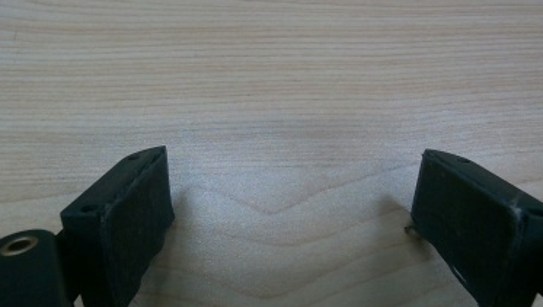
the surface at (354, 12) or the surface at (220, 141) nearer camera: the surface at (220, 141)
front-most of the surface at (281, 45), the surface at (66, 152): the surface at (66, 152)
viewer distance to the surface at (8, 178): 0.105 metres
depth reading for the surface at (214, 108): 0.120 metres
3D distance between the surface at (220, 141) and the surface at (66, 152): 0.055 metres
